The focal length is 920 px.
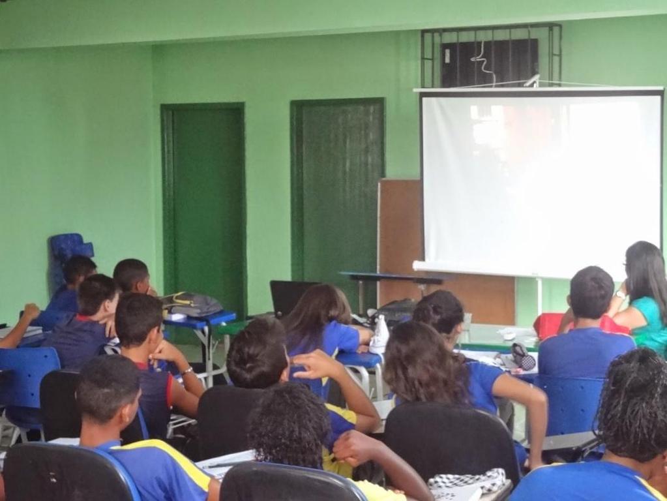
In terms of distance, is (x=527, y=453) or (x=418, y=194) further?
(x=418, y=194)

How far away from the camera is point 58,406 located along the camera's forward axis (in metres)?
3.39

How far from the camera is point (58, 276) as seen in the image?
6.98 m

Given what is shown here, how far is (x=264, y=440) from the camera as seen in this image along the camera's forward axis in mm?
2174

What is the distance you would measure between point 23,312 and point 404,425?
9.55 feet

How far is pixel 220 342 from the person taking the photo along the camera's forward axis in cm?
795

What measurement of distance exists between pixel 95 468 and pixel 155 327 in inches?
50.7

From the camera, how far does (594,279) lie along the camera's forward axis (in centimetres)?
358

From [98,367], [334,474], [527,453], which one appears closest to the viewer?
[334,474]

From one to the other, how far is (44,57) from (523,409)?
4.28m

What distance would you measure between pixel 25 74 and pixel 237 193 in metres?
2.04

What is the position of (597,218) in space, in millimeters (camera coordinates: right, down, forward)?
(1783, -218, 6188)

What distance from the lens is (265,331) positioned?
2975 mm

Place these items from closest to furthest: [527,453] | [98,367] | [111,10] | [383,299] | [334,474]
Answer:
[334,474], [98,367], [527,453], [111,10], [383,299]

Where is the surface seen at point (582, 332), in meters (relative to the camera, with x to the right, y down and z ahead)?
(0.95, 0.31, 3.49)

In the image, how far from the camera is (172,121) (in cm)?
809

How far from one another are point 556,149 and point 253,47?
9.05ft

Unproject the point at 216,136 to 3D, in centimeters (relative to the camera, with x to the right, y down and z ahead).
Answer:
(-101, -99, 795)

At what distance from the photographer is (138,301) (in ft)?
11.7

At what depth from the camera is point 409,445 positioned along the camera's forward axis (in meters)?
2.75

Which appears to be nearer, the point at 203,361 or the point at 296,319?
the point at 296,319

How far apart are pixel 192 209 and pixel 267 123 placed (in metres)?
1.09

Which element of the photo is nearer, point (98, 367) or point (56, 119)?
point (98, 367)
